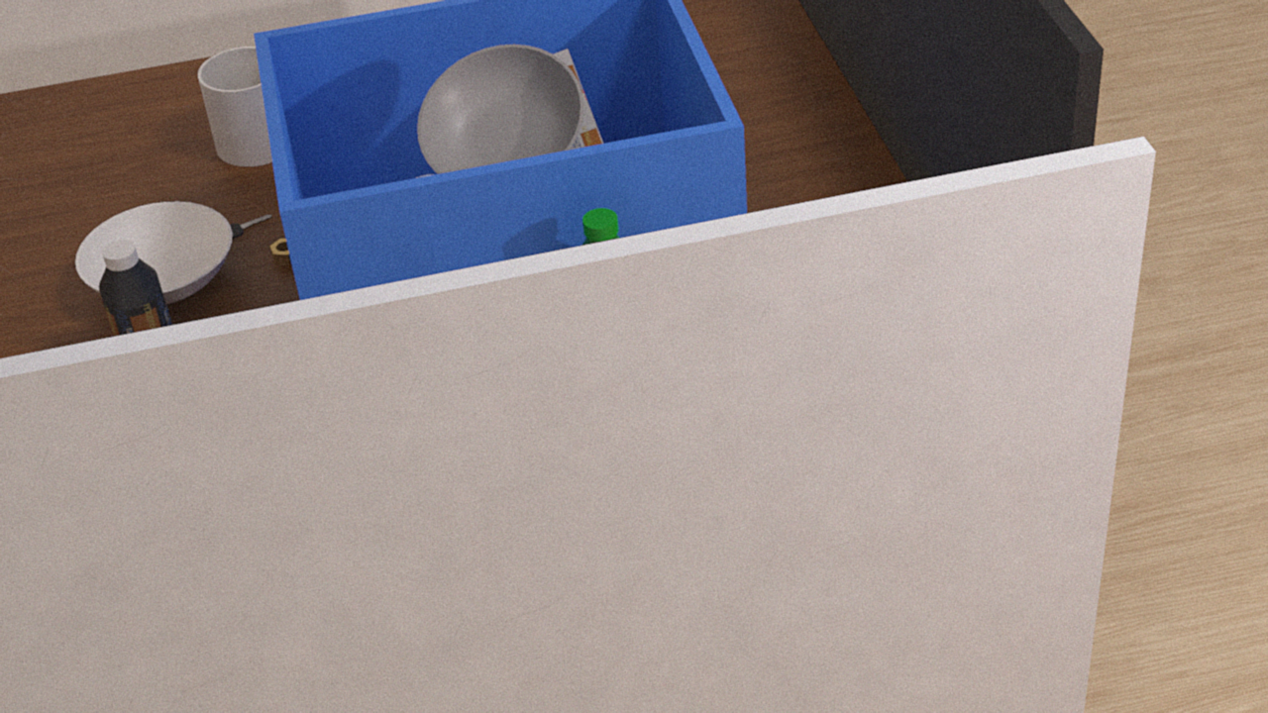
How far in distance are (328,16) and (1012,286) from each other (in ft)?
3.809

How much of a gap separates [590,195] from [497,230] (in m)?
0.086

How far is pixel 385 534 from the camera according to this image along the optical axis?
1.449 metres

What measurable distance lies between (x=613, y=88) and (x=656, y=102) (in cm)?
5.0

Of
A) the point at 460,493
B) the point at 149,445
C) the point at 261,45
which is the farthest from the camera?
the point at 261,45

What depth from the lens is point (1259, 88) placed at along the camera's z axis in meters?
3.245

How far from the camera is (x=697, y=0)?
226.7 centimetres

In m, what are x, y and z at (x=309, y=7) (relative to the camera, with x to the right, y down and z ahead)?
(-0.387, -0.416, 2.319)

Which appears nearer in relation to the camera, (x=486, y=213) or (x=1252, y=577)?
(x=486, y=213)

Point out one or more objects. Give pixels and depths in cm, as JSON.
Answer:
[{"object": "bowl", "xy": [499, 109], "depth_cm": 178.5}, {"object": "bottle", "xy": [131, 291], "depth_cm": 176.7}]

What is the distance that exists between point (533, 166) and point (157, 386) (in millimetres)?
448

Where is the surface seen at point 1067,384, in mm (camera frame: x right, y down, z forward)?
(338, 22, 1515)

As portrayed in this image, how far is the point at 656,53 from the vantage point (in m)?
1.945

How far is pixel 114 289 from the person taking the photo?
1.766 m

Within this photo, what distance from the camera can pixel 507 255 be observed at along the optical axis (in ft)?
5.581

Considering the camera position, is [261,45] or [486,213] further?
[261,45]

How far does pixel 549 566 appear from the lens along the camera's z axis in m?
1.510

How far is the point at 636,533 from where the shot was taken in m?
1.509
